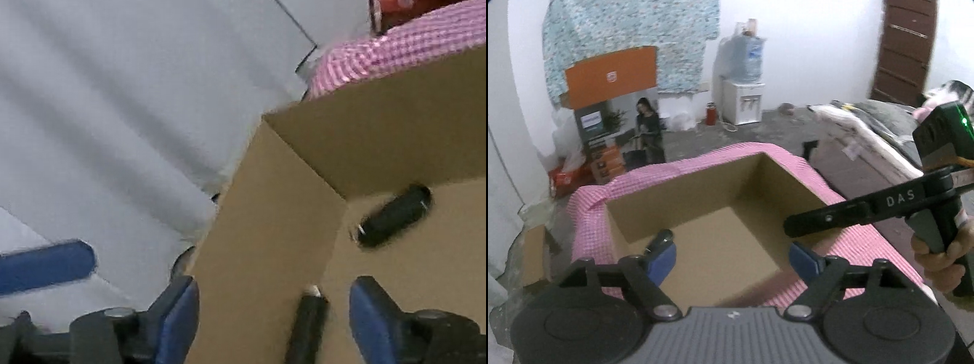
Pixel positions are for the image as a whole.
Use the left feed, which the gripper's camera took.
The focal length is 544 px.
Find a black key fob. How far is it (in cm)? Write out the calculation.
Location: (394, 216)
Edge pixels: (356, 243), (430, 193)
Size in pixels = sqrt((430 - 356)^2 + (243 - 193)^2) = 89 px
Physical size: about 6.9 cm
Depth = focal length * physical size / size in pixels = 544 * 6.9 / 89 = 42.2 cm
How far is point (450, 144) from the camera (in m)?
0.360
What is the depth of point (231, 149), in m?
1.490
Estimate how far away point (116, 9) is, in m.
1.287
